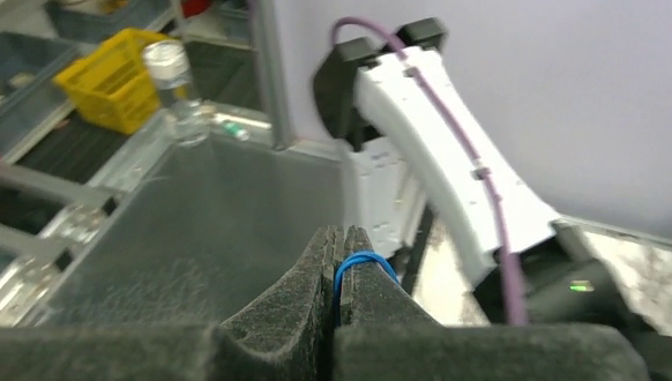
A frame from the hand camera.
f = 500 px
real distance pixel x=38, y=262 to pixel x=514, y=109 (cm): 77.5
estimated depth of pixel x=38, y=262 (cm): 79.8
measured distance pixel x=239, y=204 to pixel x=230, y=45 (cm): 201.9
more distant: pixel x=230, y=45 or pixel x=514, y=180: pixel x=230, y=45
